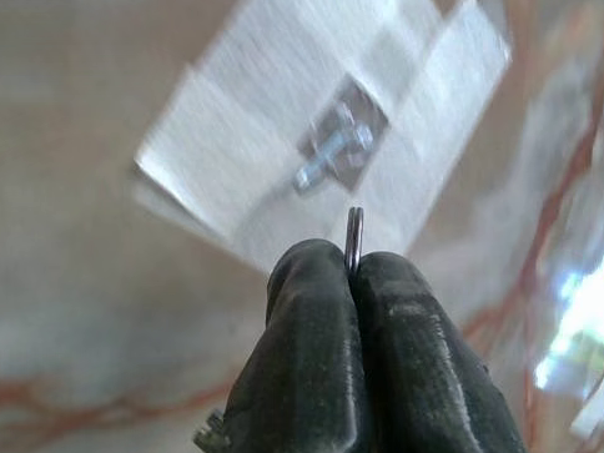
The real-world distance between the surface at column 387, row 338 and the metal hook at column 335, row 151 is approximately 3.2 inches.
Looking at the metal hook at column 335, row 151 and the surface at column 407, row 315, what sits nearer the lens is the surface at column 407, row 315.
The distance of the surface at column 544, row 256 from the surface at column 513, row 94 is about 3.1 inches.
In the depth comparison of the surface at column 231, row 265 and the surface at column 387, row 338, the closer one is the surface at column 387, row 338.
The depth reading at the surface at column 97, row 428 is 5.1 inches.
